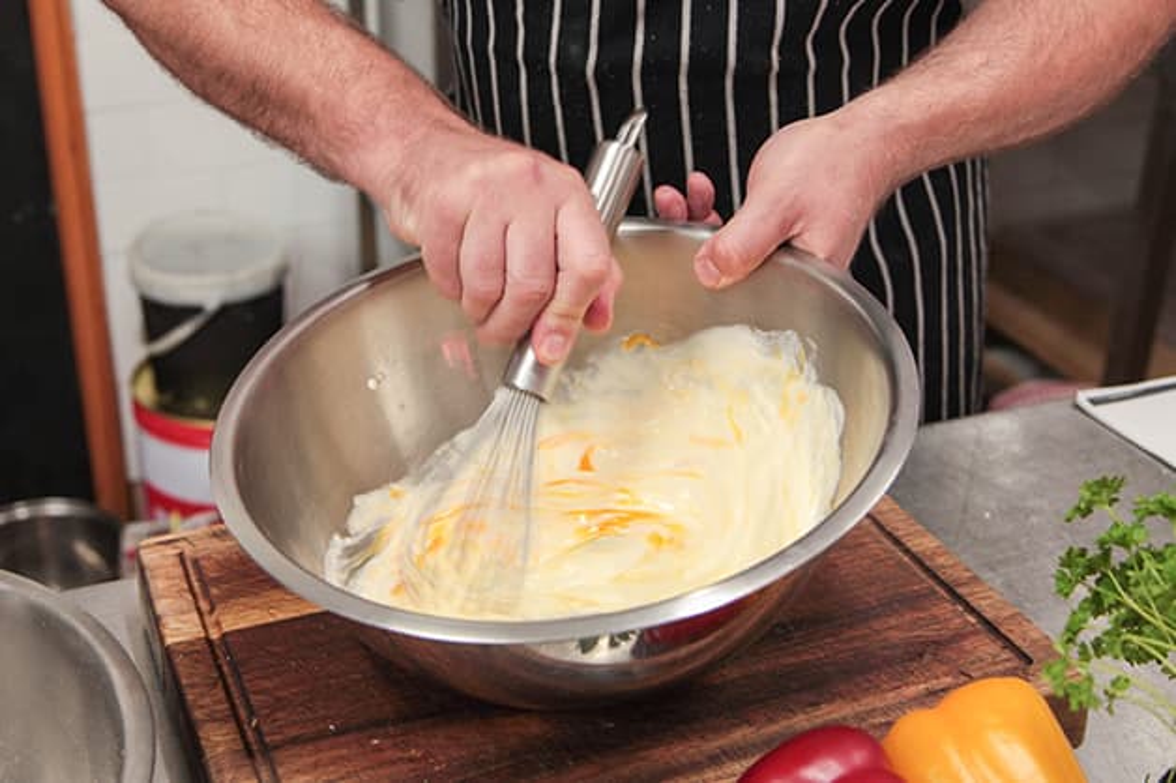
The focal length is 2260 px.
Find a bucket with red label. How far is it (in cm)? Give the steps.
Position in the image: (171, 456)
Edges: (145, 362), (188, 517)
Size in pixels = √((188 − 145)² + (517 − 362)²) = 161 px
True size ≈ 15.5 cm
Distance from the camera = focal length × true size ÷ size in pixels = 2260 × 15.5 ÷ 161 = 217.6 cm
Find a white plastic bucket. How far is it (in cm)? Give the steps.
Position in the image: (205, 304)
Edges: (190, 416), (218, 212)
Size in pixels = √((218 − 190)² + (416 − 212)²) = 206 px
True size ≈ 20.1 cm
Distance from the camera = focal length × true size ÷ size in pixels = 2260 × 20.1 ÷ 206 = 220.5 cm
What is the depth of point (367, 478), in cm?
131.1
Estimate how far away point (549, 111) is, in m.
1.503
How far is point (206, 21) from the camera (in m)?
1.396
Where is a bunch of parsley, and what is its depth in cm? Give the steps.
Position in the image: (1118, 605)
Edges: (1111, 712), (1122, 478)
Size in pixels = √((1122 − 1111)² + (712 − 478)²) = 234 px
True size ≈ 11.0 cm
Distance from the camera = focal length × true size ÷ size in pixels = 2260 × 11.0 ÷ 234 = 106.2 cm
